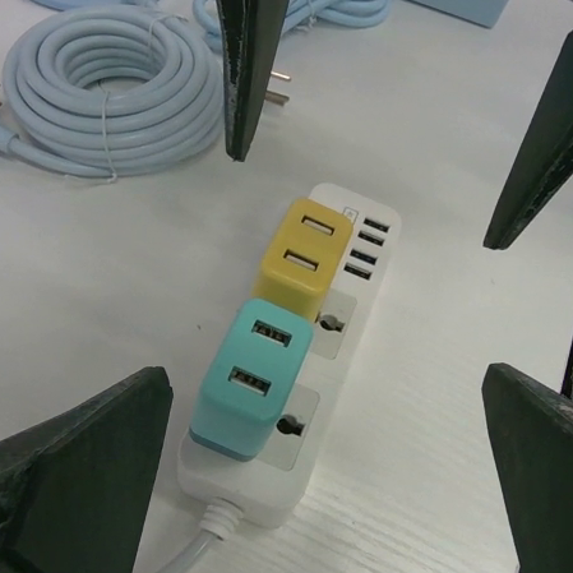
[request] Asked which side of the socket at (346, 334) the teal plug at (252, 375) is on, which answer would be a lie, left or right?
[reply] right
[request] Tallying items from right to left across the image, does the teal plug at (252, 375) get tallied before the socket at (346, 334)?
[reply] no
